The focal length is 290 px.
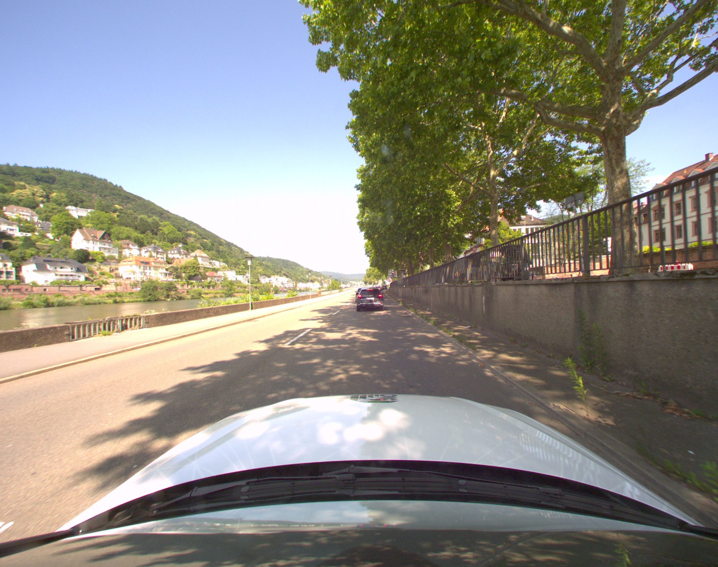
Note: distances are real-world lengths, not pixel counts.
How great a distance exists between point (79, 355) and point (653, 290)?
11.4 meters

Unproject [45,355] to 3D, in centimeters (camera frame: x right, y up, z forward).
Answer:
(-802, -182, 766)

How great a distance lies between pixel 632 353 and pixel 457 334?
410 centimetres

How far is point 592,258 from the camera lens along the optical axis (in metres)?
4.39

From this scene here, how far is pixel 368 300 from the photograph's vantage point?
18.1m

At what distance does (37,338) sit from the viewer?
882cm

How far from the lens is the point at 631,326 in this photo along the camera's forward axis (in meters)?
3.53

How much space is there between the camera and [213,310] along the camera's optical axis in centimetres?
1798

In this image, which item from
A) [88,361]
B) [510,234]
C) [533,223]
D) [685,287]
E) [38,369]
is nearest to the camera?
[685,287]

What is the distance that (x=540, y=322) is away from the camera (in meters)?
5.54

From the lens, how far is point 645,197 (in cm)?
348

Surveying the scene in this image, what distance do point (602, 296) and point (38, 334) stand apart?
45.5 feet

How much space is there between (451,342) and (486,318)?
1631 mm

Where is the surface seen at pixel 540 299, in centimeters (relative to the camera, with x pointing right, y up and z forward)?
(358, -31, 552)

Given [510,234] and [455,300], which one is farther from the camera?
[510,234]

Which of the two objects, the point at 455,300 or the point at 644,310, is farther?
the point at 455,300

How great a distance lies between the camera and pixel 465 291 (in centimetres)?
1017

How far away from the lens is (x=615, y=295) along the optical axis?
3.76 m

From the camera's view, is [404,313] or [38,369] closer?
[38,369]

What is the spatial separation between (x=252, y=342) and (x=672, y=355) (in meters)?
8.78

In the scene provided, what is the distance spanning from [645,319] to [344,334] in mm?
7506

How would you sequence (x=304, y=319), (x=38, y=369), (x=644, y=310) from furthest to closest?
(x=304, y=319) → (x=38, y=369) → (x=644, y=310)

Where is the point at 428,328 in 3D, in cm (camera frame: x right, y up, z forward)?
(256, -163, 1039)
